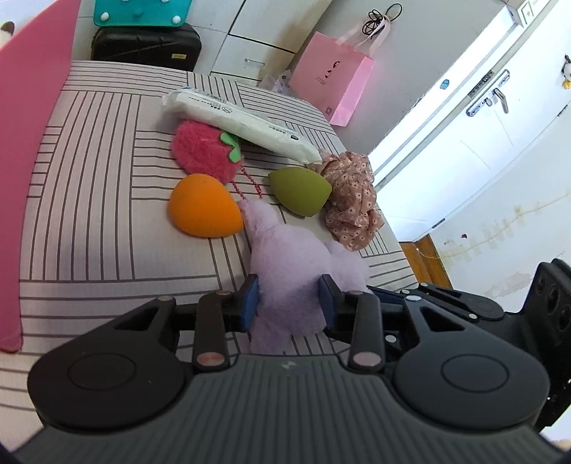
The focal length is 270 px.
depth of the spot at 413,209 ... 44.1 inches.
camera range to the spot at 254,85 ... 42.9 inches.
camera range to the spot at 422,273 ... 57.3 inches.
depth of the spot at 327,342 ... 6.9 inches.
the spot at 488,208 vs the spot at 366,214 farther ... The spot at 488,208.
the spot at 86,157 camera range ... 6.0 inches.
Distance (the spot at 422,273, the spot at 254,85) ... 55.0 inches.
